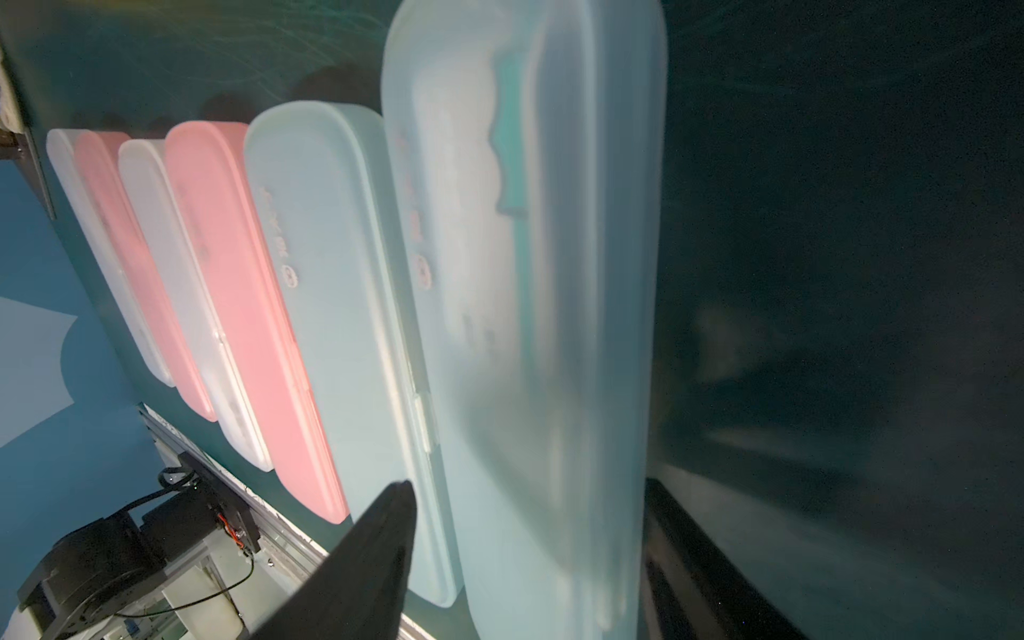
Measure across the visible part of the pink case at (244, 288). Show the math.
Actual span ≈ 21.0 cm
Endpoints: (200, 121), (300, 501)
Span in the image = √((300 − 200)² + (501 − 121)²) = 393 px
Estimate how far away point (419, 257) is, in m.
0.097
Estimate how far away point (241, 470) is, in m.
0.373
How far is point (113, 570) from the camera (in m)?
0.382
